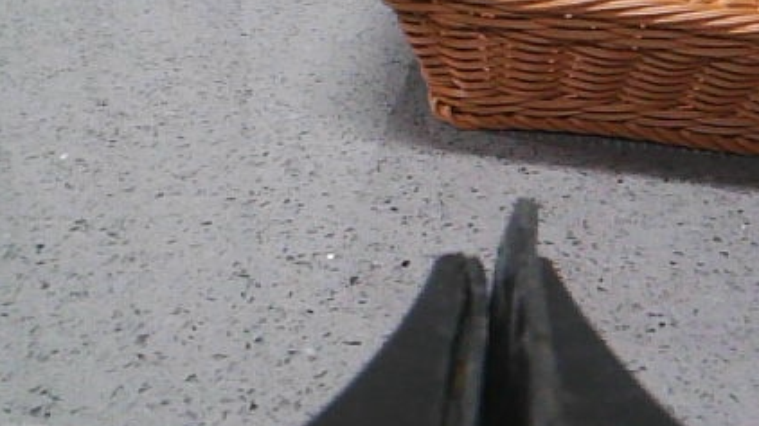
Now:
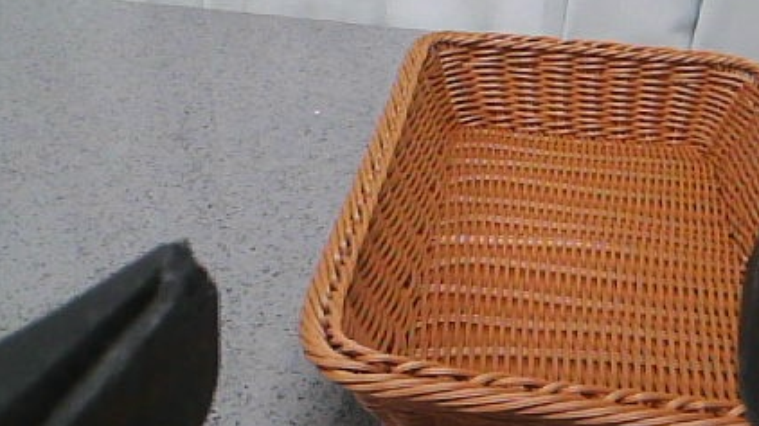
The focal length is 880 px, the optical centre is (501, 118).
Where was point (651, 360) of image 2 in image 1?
hidden
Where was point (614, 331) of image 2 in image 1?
hidden
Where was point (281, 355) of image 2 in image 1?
[317, 54]
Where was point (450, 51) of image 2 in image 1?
out of view
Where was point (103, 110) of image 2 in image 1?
out of view
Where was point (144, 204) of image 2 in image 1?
out of view
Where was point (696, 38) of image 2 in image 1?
out of view
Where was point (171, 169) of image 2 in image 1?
out of view
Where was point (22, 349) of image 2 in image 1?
on the gripper
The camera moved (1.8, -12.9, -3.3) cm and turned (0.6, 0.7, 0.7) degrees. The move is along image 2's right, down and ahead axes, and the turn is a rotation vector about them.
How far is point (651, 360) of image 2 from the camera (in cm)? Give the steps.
Same point in image 1: hidden, so can't triangulate
Estimated depth ≈ 40.2 cm
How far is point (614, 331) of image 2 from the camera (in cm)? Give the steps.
Same point in image 1: hidden, so can't triangulate
Estimated depth ≈ 41.8 cm
